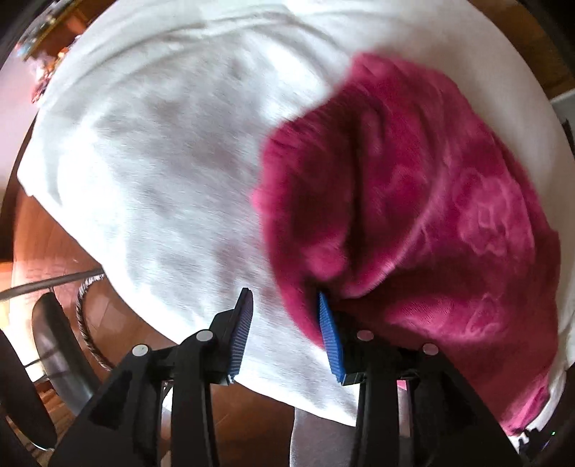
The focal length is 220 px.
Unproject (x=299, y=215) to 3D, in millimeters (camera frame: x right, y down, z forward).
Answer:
(8, -12, 127)

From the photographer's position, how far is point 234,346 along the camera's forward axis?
0.08 m

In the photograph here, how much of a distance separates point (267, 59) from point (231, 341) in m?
0.26

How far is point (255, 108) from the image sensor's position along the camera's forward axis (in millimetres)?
178

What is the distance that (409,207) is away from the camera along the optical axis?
13.0 centimetres

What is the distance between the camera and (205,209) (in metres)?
0.17

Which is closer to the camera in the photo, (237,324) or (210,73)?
(237,324)

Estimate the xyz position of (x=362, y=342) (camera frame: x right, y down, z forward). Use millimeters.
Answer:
(29, 39, 72)

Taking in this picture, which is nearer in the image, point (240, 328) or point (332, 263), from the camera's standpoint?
point (240, 328)

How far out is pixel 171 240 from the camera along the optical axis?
0.546 feet

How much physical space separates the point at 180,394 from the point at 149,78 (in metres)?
0.29

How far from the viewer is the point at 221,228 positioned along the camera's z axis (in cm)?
16.7

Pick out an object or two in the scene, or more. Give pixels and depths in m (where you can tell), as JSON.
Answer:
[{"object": "white bedspread", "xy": [162, 162], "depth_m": 0.174}, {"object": "pants", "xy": [424, 201], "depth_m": 0.131}, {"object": "dark chair", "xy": [54, 341]}]

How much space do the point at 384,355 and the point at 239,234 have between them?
0.13m

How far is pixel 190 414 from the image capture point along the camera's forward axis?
0.04m

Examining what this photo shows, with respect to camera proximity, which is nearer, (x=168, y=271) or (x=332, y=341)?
(x=332, y=341)

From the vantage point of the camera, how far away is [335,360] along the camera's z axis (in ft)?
0.24

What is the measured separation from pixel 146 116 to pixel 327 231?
213 millimetres
